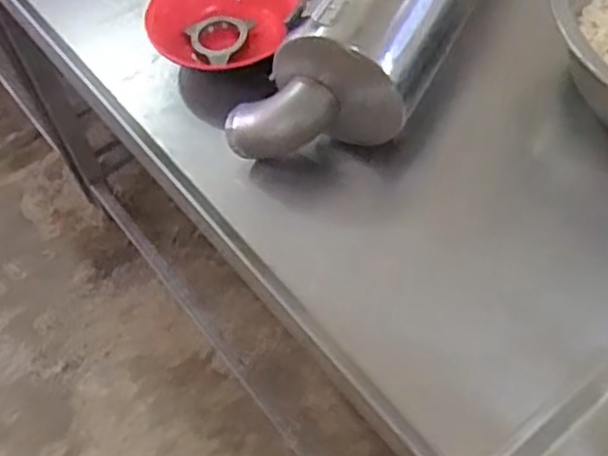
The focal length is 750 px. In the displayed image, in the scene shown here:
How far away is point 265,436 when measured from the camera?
1373 mm

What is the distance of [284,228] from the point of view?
0.743 meters

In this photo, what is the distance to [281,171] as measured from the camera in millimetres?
768

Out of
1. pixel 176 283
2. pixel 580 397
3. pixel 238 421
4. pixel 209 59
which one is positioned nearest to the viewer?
pixel 580 397

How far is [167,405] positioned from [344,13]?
991 millimetres

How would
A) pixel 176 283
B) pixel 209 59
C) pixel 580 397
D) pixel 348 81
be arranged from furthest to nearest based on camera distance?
pixel 176 283
pixel 209 59
pixel 348 81
pixel 580 397

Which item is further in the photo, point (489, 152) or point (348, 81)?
point (489, 152)

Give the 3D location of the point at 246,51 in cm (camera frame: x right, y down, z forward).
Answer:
(-6.5, -19.8, 83.2)

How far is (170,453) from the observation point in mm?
1390

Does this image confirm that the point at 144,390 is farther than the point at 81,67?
Yes

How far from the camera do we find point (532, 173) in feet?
2.705

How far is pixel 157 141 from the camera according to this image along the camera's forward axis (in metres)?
0.791

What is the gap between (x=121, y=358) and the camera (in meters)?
1.508

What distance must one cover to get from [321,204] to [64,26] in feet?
1.358

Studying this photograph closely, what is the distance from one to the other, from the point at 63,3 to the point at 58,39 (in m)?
0.066

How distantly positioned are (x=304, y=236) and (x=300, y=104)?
133 millimetres

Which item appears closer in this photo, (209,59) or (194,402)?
(209,59)

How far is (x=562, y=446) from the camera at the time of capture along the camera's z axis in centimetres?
56.1

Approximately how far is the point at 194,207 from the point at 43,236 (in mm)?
1063

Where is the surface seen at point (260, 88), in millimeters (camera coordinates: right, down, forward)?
(-47, -153, 817)

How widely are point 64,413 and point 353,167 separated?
3.079ft

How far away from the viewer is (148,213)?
164.1cm

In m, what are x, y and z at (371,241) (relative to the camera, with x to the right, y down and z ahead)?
(0.068, 0.014, 0.761)
